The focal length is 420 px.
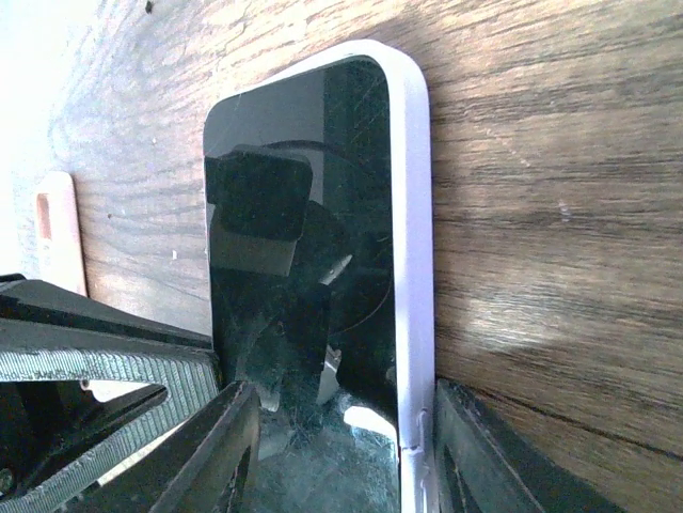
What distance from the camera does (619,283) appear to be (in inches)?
2.81

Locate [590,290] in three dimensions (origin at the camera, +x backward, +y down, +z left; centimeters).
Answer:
(-7.5, 0.6, -4.5)

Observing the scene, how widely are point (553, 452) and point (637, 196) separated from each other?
5.1 centimetres

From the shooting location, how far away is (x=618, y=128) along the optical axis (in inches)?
2.74

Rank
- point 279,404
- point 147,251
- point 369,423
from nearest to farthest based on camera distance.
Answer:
1. point 369,423
2. point 279,404
3. point 147,251

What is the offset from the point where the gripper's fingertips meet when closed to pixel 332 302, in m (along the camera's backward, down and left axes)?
(-0.003, -0.024, 0.003)

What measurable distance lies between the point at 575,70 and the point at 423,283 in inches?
1.90

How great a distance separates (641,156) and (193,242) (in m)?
0.160

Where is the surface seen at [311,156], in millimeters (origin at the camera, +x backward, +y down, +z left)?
(-99, -24, 7)

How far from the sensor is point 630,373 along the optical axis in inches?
2.81

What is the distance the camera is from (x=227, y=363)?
0.131 meters

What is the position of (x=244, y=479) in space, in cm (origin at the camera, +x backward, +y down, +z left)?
(-8.7, 4.7, 2.0)

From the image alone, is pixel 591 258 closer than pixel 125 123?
Yes

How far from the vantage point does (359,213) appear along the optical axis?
91mm

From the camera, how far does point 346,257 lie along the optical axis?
9.4 cm

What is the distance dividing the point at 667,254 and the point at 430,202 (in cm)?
4.2

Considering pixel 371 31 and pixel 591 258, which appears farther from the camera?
pixel 371 31

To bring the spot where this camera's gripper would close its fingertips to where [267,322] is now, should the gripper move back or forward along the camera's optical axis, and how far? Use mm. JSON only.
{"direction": "forward", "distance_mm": 20}

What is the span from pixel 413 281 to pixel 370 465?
43 mm

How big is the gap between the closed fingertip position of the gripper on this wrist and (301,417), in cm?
1.9

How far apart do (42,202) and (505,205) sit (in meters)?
0.385

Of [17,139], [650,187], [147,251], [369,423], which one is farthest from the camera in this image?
[17,139]

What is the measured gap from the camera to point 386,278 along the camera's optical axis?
87mm

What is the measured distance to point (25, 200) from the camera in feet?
1.498

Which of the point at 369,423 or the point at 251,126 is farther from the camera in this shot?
the point at 251,126

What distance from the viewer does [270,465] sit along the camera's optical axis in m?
0.118

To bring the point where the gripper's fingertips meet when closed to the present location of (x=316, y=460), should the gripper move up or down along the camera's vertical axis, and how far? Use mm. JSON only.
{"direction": "down", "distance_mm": 17}
